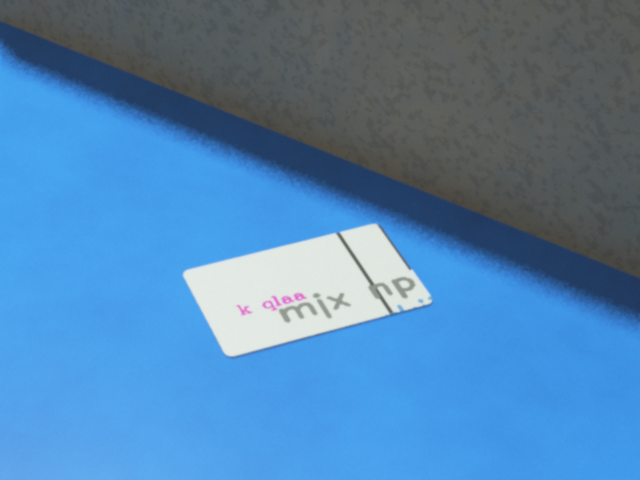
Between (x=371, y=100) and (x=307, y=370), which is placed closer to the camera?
(x=307, y=370)

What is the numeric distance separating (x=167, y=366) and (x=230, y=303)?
4.1 centimetres

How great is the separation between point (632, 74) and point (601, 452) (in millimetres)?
139

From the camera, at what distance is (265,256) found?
2.077ft

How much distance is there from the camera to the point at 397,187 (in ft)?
2.20

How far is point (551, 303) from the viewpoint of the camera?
61.4 centimetres

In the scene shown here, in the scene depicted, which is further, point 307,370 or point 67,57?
point 67,57

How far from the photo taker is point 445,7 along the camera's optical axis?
611 mm

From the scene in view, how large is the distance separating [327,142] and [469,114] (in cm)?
8.0

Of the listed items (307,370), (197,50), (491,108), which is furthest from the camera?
(197,50)

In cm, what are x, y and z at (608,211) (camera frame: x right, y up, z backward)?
(11.3, 1.1, -61.8)

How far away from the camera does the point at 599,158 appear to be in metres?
0.61

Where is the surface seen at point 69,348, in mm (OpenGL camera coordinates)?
(-94, -41, -590)

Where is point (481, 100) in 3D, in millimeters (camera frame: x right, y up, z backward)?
(64, 55, -625)

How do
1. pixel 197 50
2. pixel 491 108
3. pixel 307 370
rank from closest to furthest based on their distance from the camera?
pixel 307 370 → pixel 491 108 → pixel 197 50

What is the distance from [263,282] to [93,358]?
0.08 metres

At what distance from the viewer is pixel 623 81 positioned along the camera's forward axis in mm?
581

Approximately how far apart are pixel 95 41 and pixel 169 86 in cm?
4.5

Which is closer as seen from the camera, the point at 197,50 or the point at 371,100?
the point at 371,100

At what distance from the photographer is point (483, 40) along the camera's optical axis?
60.9cm

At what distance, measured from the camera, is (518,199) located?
64.1 cm

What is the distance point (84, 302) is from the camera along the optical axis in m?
0.61

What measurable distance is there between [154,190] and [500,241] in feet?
0.48
